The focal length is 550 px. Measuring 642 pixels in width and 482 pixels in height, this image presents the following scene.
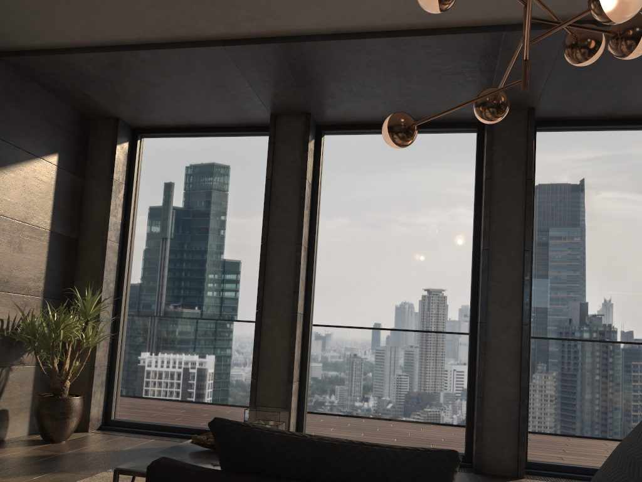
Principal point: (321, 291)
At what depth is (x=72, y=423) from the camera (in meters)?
4.57

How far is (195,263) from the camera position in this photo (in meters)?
5.39

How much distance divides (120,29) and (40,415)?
303 centimetres

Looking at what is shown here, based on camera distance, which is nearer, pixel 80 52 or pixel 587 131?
pixel 80 52

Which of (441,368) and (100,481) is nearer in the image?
(100,481)

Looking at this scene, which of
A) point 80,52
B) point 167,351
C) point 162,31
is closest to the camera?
point 162,31

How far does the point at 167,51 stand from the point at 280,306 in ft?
7.23

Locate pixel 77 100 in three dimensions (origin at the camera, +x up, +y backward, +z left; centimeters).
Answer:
(174, -504, 222)

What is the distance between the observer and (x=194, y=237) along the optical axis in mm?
5420

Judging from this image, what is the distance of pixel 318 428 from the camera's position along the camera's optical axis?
16.4 ft

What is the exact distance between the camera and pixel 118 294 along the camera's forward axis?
548 cm

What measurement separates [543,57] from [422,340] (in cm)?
239

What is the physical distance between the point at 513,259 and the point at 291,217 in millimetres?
1925

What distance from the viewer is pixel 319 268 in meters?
5.14

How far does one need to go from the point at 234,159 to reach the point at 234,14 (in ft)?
6.20

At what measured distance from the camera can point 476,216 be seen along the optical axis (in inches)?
191

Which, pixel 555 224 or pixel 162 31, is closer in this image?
pixel 162 31

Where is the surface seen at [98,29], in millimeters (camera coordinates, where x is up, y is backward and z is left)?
(1851, -3916, 1576)

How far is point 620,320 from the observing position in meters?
4.58

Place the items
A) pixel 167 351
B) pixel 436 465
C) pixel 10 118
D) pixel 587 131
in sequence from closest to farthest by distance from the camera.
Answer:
pixel 436 465, pixel 10 118, pixel 587 131, pixel 167 351

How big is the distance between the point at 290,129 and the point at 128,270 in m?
2.13

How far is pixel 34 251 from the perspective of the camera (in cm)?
480

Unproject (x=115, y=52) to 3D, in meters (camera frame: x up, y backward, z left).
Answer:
(1.78, -4.12, 1.53)
